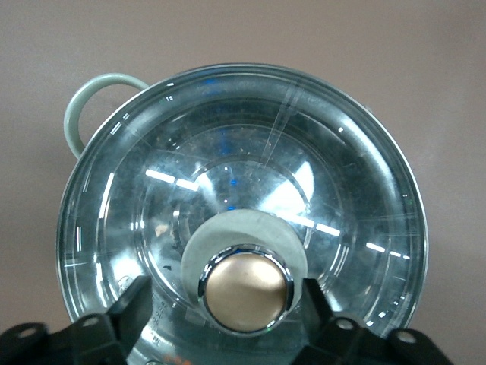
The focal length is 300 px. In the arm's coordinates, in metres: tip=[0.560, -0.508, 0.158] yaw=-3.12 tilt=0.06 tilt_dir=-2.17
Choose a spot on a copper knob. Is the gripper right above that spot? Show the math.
Copper knob: pixel (247, 289)
Going straight down, the gripper lands at: (226, 297)
Error right in the picture: about 0.010 m
Error up in the picture: about 0.018 m
Picture right, in the arm's axes = (cos(yaw), sin(yaw)) = (cos(-3.12), sin(-3.12)) = (-1.000, -0.022)
Picture up, in the arm's axes = (-sin(yaw), cos(yaw)) = (0.022, -1.000)
Move = error right * picture right + error up * picture up = 0.010 * (-1.000, -0.022) + 0.018 * (0.022, -1.000) = (-0.010, -0.018) m
New position = tip + move = (0.560, -0.508) + (-0.010, -0.018) = (0.550, -0.526) m
Length of the move = sqrt((-0.010)^2 + (-0.018)^2) = 0.021 m
Lined up (within 0.02 m)? 0.021 >= 0.02, so no
